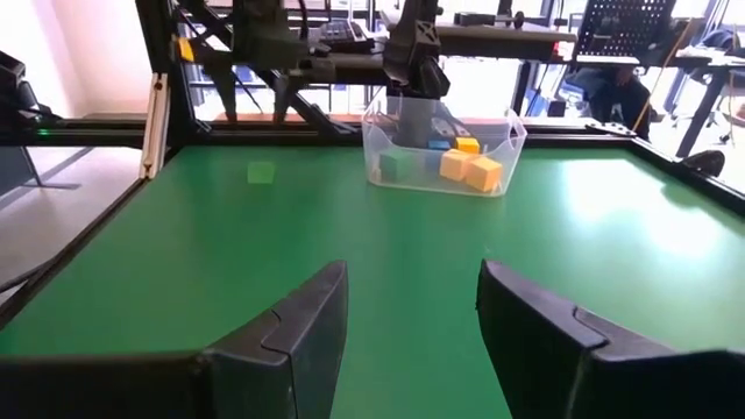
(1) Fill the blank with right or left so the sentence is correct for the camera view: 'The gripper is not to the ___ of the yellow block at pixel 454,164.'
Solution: right
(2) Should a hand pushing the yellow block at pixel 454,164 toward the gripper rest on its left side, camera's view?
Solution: no
